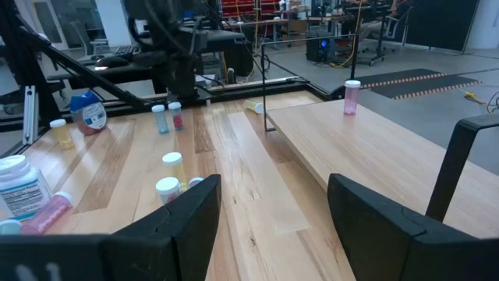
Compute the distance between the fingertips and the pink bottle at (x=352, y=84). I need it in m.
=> 0.409
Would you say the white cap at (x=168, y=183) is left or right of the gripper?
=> left
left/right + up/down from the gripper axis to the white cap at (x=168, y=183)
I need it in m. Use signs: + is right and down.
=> [-0.110, 0.095]
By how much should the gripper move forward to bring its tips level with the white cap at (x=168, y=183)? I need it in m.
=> 0.165
